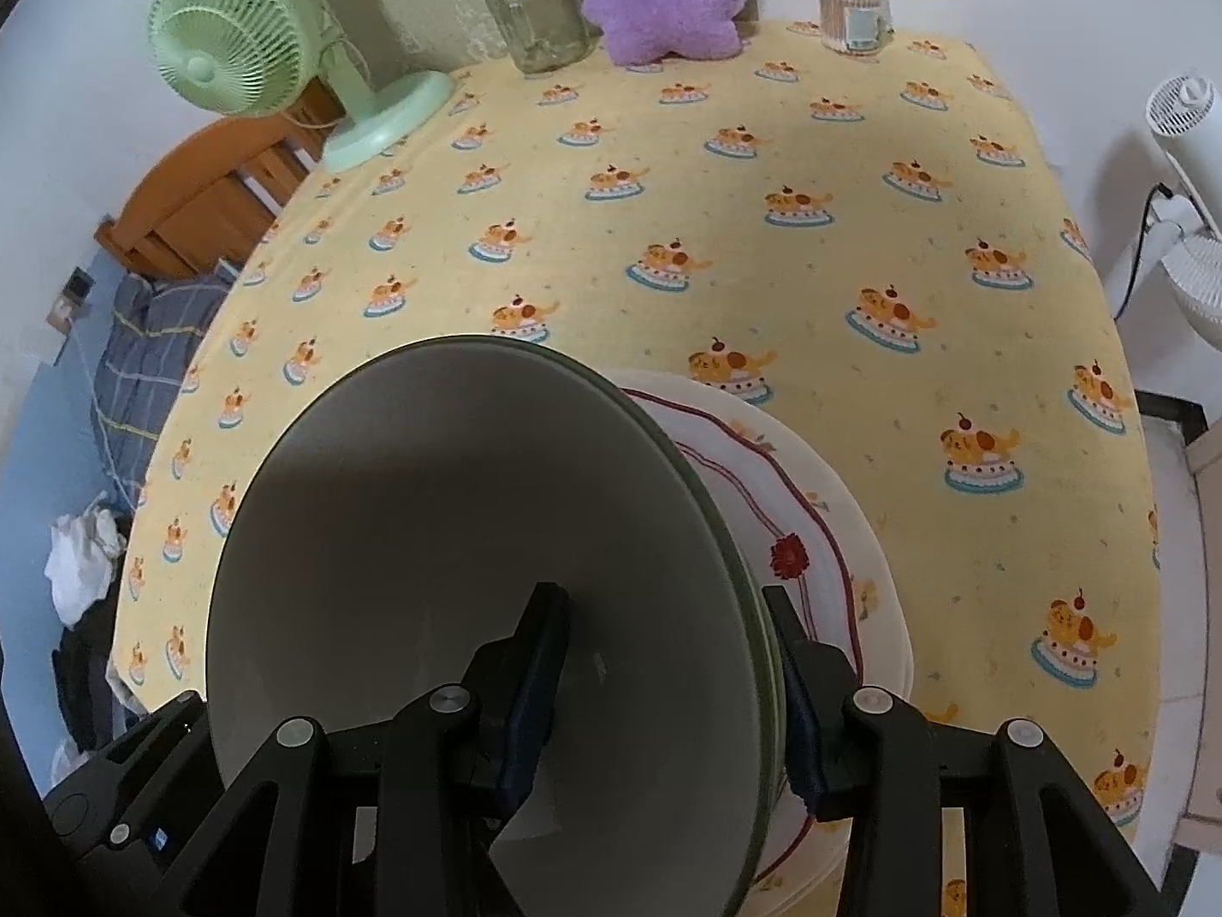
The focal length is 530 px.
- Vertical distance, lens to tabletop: 19.9 cm
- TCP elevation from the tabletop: 6.8 cm
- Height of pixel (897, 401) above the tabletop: 0.0 cm
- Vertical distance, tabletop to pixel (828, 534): 5.1 cm
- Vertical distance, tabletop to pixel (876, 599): 4.4 cm
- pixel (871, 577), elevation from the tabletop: 4.4 cm
